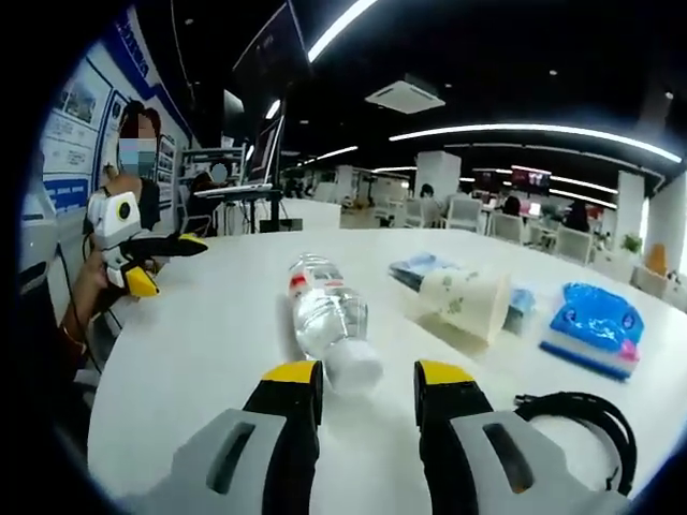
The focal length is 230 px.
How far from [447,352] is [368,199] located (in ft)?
16.44

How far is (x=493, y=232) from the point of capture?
8.008 feet

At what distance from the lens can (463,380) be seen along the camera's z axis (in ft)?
0.26

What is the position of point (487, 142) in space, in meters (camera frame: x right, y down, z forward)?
(2.680, -2.611, 3.952)

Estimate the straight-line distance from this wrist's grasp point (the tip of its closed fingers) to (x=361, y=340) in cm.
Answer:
1.6

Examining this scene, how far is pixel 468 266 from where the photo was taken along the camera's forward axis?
1.548 feet

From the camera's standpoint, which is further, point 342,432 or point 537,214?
point 537,214

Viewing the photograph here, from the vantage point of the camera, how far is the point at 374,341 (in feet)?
0.67

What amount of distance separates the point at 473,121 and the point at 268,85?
4.04 meters

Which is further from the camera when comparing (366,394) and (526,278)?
(526,278)

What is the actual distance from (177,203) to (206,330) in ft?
13.66

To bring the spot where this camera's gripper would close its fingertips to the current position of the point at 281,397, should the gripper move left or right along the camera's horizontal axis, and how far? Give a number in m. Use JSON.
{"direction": "left", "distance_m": 0.044}

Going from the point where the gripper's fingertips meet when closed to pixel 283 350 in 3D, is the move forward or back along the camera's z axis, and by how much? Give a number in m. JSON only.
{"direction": "forward", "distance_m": 0.048}

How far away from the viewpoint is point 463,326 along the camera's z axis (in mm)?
195

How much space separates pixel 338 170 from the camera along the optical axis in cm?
480.1

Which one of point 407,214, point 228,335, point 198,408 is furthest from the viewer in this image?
point 407,214

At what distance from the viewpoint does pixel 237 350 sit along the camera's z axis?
163 millimetres

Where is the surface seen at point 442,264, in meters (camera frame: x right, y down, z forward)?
(0.137, 0.004, 0.385)

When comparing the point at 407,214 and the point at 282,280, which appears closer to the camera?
the point at 282,280

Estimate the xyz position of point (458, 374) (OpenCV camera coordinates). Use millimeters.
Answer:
(41, 49, 84)

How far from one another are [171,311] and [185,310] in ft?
0.07

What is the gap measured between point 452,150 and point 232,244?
5.50 m

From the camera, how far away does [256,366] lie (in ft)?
0.49

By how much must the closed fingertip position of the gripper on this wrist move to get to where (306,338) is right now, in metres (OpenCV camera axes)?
(-0.052, -0.002, 0.021)

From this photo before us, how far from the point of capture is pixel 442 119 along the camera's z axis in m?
3.54

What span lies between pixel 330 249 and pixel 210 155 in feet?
15.78

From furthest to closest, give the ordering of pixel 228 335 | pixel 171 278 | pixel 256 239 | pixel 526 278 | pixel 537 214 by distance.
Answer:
pixel 537 214 → pixel 256 239 → pixel 526 278 → pixel 171 278 → pixel 228 335
